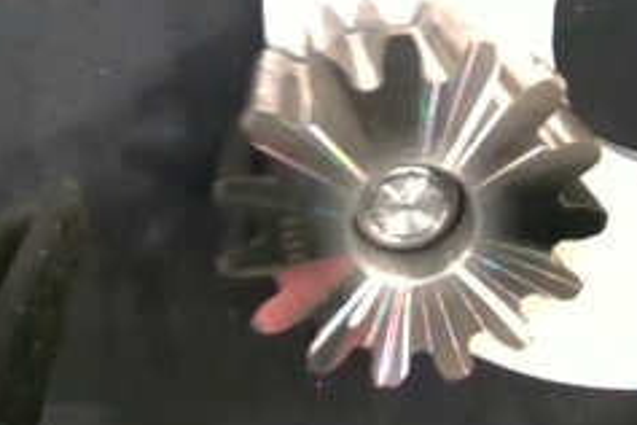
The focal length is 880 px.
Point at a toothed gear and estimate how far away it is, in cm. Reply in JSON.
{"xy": [404, 200], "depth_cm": 11.1}
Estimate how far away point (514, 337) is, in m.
0.117
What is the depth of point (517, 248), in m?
0.111
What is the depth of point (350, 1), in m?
0.133
